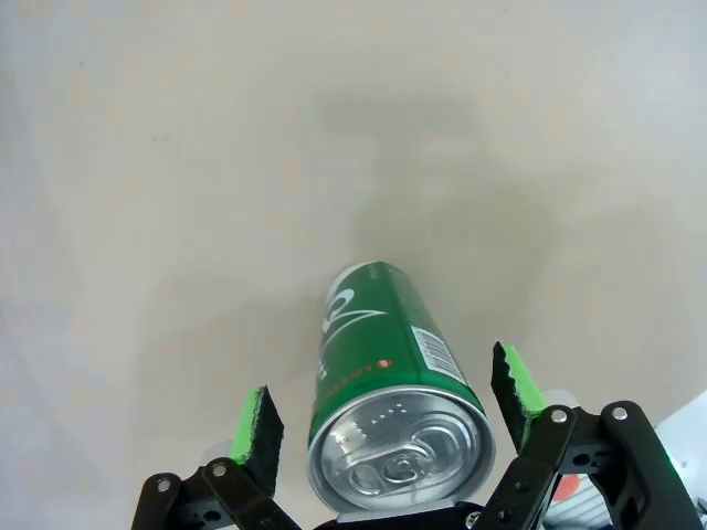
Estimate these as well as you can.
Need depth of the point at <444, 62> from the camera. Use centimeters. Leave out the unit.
19.1
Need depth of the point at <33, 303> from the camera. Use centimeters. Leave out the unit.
22.1
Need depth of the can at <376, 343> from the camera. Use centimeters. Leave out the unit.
11.1
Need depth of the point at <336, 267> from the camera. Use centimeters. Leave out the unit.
22.0
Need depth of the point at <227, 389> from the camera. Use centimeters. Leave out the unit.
24.0
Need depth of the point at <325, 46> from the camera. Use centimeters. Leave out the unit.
18.7
